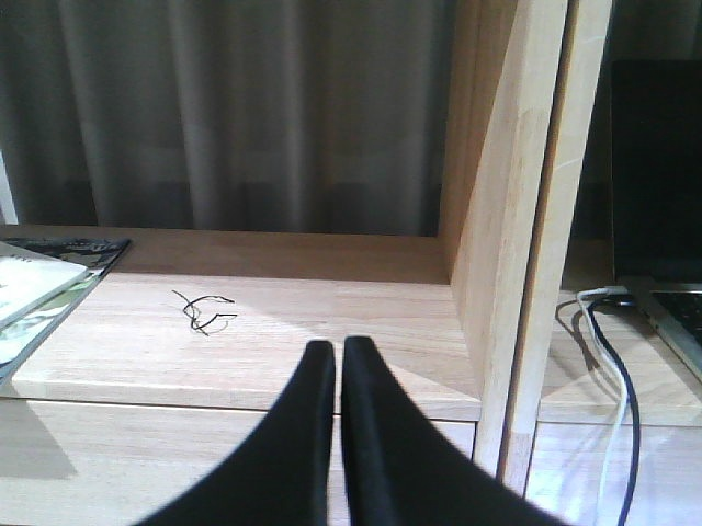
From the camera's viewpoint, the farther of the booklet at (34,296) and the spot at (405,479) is the booklet at (34,296).
